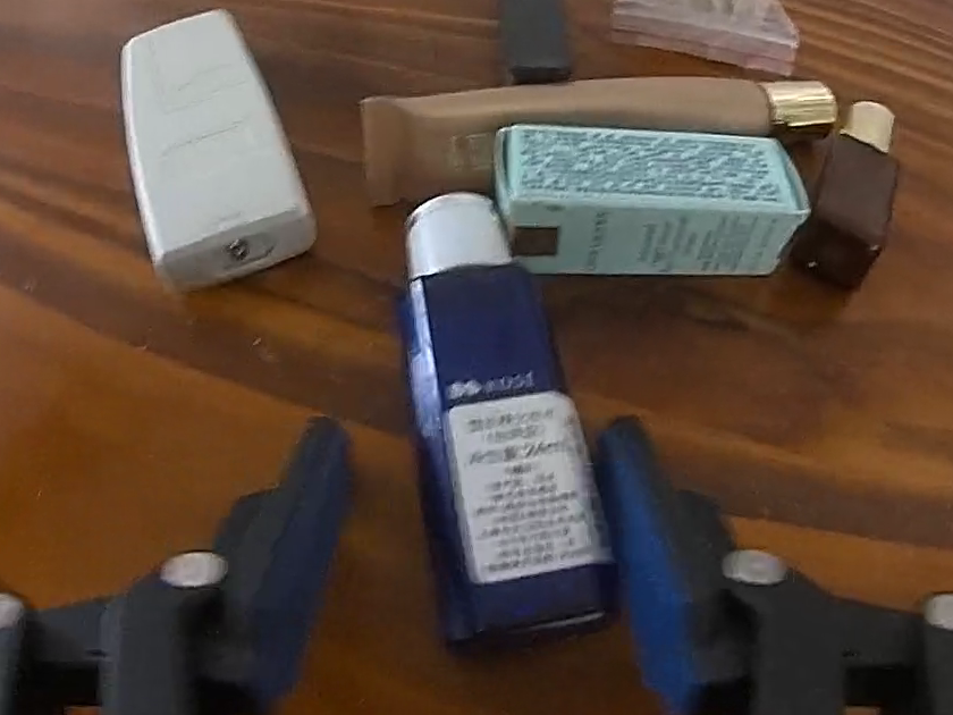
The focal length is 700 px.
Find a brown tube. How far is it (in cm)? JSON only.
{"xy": [637, 103], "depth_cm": 16.0}
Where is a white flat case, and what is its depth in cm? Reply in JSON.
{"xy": [208, 142], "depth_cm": 16.1}
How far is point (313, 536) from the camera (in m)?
0.096
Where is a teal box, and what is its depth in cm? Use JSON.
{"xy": [644, 187], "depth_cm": 14.0}
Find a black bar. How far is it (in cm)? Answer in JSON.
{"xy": [531, 6], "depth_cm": 17.9}
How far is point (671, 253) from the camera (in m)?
0.147
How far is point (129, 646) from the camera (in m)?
0.063
